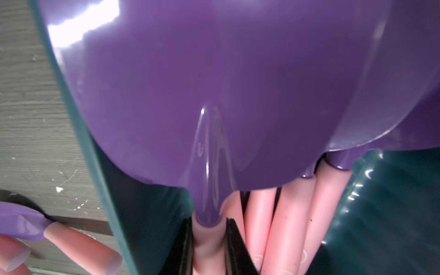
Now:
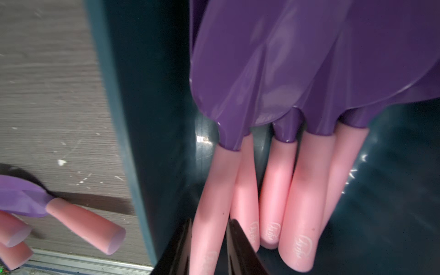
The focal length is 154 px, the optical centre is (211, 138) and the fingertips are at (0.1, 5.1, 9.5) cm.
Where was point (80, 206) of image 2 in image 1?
[77, 230]
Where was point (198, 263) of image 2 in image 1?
out of view
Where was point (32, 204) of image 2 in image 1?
[31, 228]
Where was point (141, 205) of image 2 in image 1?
[127, 248]
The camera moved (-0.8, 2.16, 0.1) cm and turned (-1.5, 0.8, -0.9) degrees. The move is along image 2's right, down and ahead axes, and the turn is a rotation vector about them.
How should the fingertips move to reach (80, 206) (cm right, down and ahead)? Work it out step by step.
Same point in image 1: (77, 230)
Lens distortion: small, but non-square pixels can throw off triangulation
Estimated depth ≈ 20.6 cm
Right of the camera ≈ -17.6 cm
Down from the camera ≈ 8.5 cm
Offset = (right, down, depth) − fingertips = (-17.6, 8.5, 20.6) − (0.1, 5.1, 9.5) = (-17.7, 3.4, 11.1) cm
Between the fingers? no
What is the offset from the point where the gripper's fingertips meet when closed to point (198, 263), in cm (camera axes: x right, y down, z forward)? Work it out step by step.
Same point in image 1: out of view, so can't triangulate
Estimated depth ≈ 10.0 cm
Right of the camera ≈ -0.8 cm
Down from the camera ≈ 7.6 cm
Offset = (right, down, depth) − fingertips = (-0.8, 7.6, 10.0) − (0.1, 5.1, 9.5) = (-0.9, 2.5, 0.5) cm
Between the fingers? no
